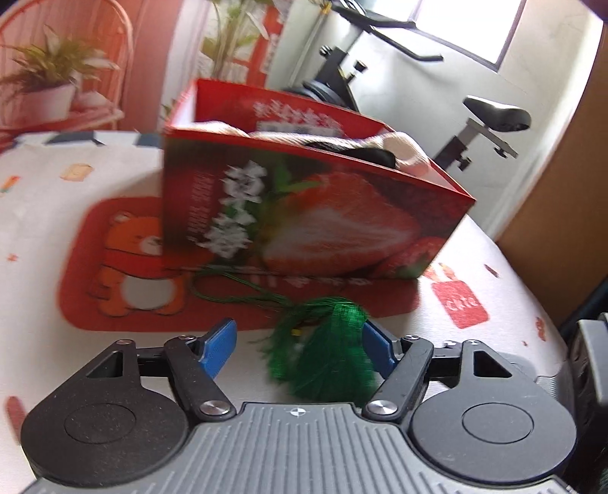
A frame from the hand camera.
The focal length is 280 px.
Ranking the spot at pixel (185, 228) and the spot at pixel (177, 381) by depth, the farther comes out as the spot at pixel (185, 228).
The camera sees the spot at pixel (70, 282) at a depth of nineteen centimetres.
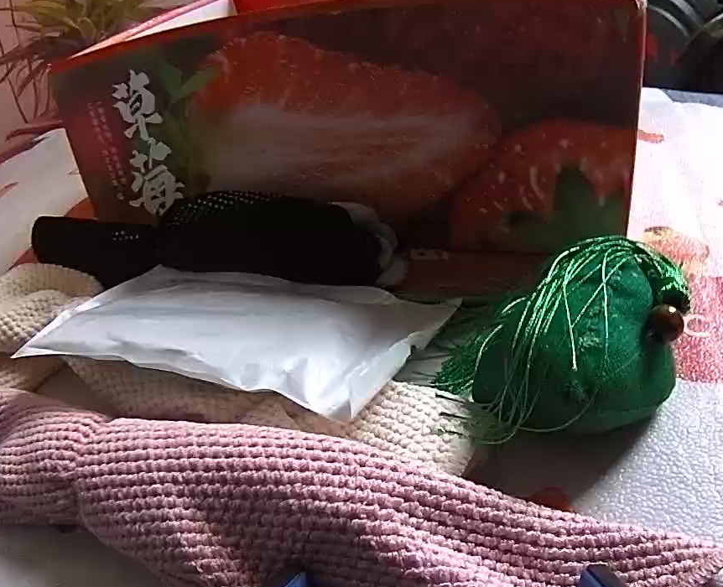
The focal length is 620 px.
Ranking the spot at pixel (683, 173) and the spot at pixel (157, 580) by depth, the farther comes out as the spot at pixel (683, 173).
The camera sees the spot at pixel (84, 246) at a depth of thirty-two centimetres.
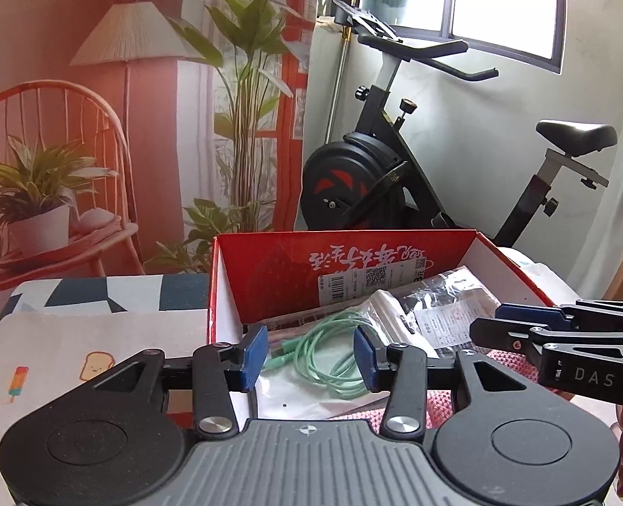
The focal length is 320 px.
Ranking the spot at pixel (458, 364) and the spot at pixel (278, 311) by depth, the farther comes out as the spot at pixel (278, 311).
The camera sees the spot at pixel (375, 86) at a depth of ninety-four centimetres.
